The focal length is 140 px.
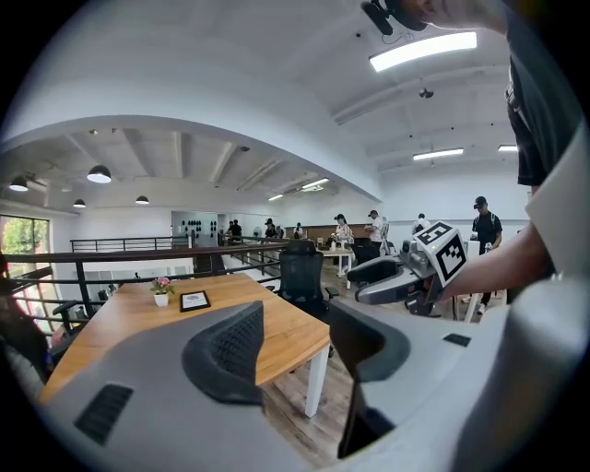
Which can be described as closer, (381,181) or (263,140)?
(263,140)

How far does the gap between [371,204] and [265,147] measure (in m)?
3.927

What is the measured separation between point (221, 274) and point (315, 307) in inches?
37.82

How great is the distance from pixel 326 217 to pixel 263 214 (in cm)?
260.4

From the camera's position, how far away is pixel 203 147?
3.211 m

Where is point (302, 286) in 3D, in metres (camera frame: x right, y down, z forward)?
(0.081, 0.562, 1.433)

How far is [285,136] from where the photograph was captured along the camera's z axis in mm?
1580

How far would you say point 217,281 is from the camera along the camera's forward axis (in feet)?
3.046

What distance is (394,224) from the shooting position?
369.2 cm

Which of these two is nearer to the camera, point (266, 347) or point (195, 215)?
point (266, 347)

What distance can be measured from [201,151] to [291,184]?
3.363 metres

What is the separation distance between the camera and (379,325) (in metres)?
0.062

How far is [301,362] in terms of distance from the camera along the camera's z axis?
1.079ft

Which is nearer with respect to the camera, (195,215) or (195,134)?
(195,134)

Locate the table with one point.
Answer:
(139, 323)

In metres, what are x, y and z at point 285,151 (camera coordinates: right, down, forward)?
(-0.126, -1.046, 1.610)

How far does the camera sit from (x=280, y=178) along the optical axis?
5.175 meters

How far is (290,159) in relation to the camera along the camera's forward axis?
181.3 centimetres
